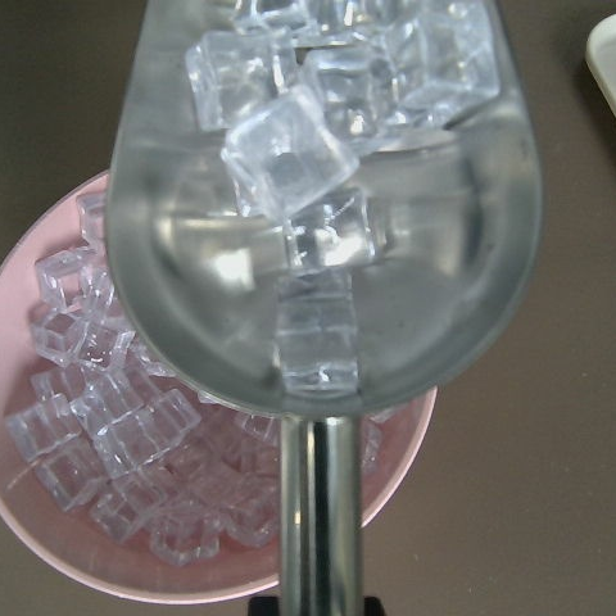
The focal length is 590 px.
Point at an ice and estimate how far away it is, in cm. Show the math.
Pixel: (238, 71)
Endpoints: (192, 85), (296, 62)
Size in the image = sqrt((296 - 192)^2 + (85 - 62)^2) = 107 px
Actual size: about 2.6 cm
Depth = focal length * actual size / size in the image = 590 * 2.6 / 107 = 14.3 cm
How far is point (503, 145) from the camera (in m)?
0.190
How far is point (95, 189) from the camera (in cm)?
27.4
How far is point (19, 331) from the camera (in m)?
0.278
